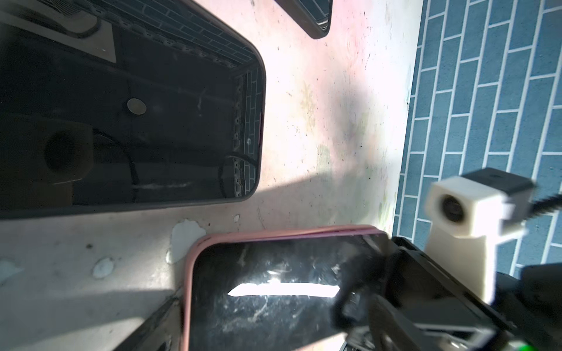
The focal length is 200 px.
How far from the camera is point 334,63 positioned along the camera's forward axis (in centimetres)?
18.9

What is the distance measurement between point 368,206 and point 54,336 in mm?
373

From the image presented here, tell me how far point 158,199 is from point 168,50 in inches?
2.07

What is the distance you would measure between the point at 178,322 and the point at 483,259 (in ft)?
0.551

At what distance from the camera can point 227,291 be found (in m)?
0.100

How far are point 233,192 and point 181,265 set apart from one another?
42 millimetres

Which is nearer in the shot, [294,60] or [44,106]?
[44,106]

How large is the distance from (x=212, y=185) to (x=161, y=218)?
0.026 m

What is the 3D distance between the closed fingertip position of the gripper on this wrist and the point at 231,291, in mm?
22

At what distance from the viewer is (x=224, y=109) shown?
9.4 cm

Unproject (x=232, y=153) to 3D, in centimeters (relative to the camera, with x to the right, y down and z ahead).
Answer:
(-2.1, -1.8, 10.0)

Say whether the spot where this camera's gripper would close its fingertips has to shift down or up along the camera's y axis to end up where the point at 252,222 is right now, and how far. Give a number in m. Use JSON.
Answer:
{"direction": "up", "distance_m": 0.031}

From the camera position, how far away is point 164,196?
0.078 meters

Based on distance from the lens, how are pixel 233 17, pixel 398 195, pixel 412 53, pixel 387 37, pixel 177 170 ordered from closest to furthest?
1. pixel 177 170
2. pixel 233 17
3. pixel 387 37
4. pixel 412 53
5. pixel 398 195

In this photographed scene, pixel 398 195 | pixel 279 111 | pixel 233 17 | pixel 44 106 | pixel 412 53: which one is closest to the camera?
pixel 44 106

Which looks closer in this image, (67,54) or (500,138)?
(67,54)

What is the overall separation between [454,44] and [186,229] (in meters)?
0.773

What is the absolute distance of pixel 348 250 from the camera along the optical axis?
0.144 meters

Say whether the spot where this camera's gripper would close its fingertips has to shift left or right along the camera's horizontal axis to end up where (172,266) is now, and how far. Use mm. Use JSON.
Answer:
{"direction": "left", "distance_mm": 47}

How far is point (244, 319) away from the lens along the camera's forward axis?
0.349ft

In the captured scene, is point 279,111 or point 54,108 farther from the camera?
point 279,111

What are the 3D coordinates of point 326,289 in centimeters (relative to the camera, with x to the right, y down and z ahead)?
(3.7, 6.4, 13.7)

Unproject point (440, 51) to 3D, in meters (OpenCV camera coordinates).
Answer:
(0.458, -0.359, 0.540)

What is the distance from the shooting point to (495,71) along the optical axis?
1.573 ft

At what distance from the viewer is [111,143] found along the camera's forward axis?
2.55 inches

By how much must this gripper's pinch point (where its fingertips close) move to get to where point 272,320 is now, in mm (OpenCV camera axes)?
(0, 20, 23)

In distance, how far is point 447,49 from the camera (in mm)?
531
